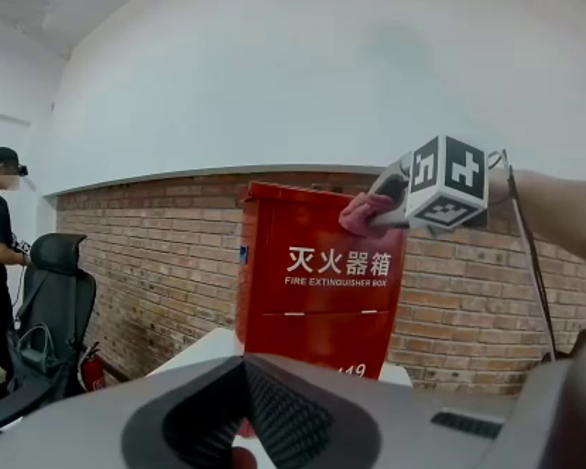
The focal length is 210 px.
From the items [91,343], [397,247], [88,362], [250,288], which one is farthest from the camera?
[91,343]

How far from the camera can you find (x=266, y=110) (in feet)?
2.387

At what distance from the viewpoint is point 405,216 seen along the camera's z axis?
0.808 feet

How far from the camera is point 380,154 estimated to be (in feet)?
2.163

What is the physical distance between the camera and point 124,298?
3.410 ft

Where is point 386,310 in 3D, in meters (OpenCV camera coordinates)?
(0.206, 0.158, 0.445)

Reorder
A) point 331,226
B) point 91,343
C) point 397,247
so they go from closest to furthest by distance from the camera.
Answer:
point 331,226, point 397,247, point 91,343

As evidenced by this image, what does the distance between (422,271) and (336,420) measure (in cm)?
82.7

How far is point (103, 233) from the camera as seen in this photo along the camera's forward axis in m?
1.091

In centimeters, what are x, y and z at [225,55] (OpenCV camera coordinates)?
(-25.3, -80.1, 76.3)

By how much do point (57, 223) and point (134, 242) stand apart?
4.505 ft

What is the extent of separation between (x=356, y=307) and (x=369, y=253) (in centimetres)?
10.8

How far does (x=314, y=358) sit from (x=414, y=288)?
0.535 metres

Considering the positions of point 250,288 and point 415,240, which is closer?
point 250,288

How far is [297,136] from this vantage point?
0.708m

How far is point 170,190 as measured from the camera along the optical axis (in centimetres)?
96.9

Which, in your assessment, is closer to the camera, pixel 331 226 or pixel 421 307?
pixel 331 226

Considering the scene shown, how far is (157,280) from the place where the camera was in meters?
0.978

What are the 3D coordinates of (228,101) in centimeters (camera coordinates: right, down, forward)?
(-23.6, -54.3, 75.7)

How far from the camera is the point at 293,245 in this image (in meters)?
0.365

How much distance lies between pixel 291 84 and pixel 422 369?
3.860 feet

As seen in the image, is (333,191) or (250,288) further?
(333,191)

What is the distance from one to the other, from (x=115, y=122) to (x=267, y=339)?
1429 mm
